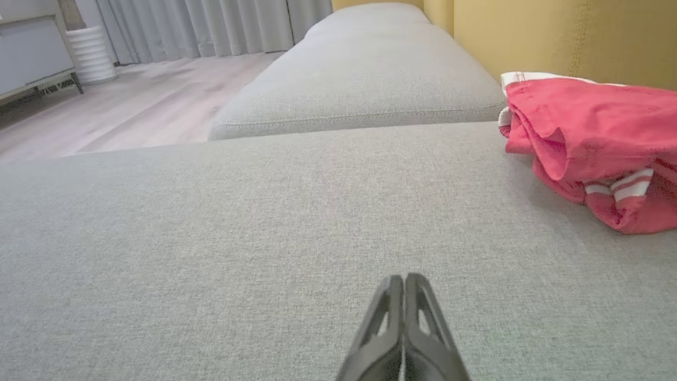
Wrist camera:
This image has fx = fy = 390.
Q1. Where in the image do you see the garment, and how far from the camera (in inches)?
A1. column 656, row 151, 7.7 inches

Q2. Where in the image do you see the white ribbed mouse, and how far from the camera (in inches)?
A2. I don't see a white ribbed mouse.

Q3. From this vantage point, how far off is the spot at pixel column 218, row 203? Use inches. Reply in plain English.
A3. Maybe 12.4 inches.

